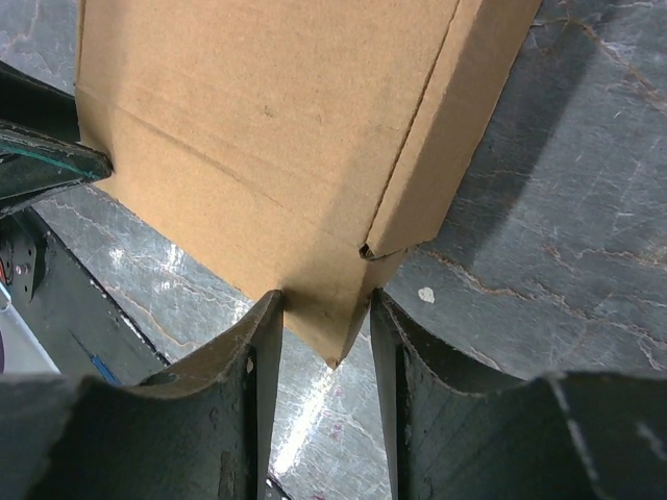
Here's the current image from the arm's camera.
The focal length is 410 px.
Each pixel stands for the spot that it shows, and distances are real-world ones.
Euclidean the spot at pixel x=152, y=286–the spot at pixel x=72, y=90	0.16 m.
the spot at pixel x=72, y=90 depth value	0.30 m.
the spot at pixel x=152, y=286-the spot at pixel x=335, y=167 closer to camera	The spot at pixel x=335, y=167.
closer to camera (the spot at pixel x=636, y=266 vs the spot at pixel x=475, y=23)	The spot at pixel x=475, y=23.
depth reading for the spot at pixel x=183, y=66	0.15 m.
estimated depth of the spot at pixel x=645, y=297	0.12 m.
